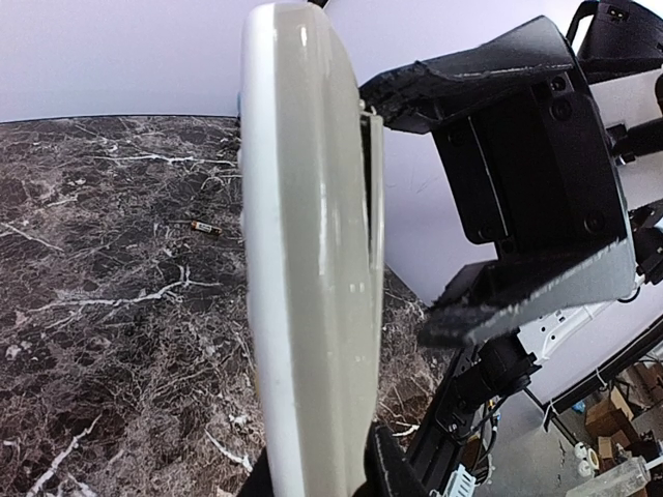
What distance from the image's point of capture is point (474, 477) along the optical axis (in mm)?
402

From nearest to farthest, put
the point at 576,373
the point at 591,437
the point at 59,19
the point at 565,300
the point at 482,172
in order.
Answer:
the point at 565,300, the point at 482,172, the point at 59,19, the point at 576,373, the point at 591,437

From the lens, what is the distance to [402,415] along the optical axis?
428mm

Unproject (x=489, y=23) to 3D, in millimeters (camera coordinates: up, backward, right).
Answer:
(441, -541, 324)

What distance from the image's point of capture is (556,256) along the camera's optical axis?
102mm

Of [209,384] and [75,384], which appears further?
[209,384]

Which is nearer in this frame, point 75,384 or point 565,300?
point 565,300

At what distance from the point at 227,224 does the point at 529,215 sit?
45.0 centimetres

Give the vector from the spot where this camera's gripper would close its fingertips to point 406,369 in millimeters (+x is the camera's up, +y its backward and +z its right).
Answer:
(-124, -409, 122)

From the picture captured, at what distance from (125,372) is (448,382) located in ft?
1.518

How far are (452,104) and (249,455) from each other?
0.320 metres

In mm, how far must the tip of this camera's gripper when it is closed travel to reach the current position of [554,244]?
104

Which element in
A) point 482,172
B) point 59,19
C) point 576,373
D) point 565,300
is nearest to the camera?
point 565,300

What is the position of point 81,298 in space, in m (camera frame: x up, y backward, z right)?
(-0.049, -0.297, -0.242)

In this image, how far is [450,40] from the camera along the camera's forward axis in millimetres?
593

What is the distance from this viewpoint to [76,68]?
0.430 m

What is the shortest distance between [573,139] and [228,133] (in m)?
0.722

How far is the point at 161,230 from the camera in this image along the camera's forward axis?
42.6 centimetres

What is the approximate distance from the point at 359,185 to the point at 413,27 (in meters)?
0.740

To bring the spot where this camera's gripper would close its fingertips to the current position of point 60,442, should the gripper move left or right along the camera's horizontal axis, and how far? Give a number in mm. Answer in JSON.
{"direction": "left", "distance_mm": 211}

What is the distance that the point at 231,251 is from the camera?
47.7cm

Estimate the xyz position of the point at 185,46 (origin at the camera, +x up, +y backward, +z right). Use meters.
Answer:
(0.390, -0.568, -0.262)

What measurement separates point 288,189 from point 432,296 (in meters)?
0.734

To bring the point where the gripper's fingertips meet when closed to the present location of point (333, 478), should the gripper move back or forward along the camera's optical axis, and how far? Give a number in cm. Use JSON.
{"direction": "back", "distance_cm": 3.9}

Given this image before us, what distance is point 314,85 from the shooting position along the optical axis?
52 mm

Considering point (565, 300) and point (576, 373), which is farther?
point (576, 373)

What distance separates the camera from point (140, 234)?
401 mm
